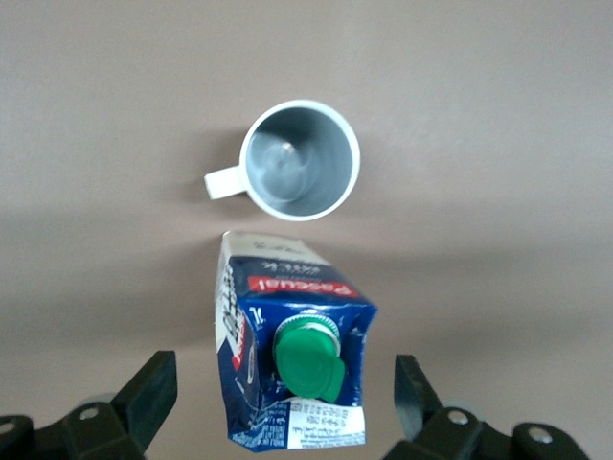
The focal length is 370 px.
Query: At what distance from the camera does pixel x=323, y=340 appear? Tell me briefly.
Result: 0.157m or so.
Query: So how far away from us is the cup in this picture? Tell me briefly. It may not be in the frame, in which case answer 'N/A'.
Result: 0.350m from the camera.
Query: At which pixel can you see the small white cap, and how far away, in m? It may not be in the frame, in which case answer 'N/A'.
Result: N/A
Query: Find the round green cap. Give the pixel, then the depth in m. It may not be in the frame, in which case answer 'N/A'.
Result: x=308, y=356, 0.154m
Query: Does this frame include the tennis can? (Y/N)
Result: N.
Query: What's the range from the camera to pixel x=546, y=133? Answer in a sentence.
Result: The depth is 0.400m.
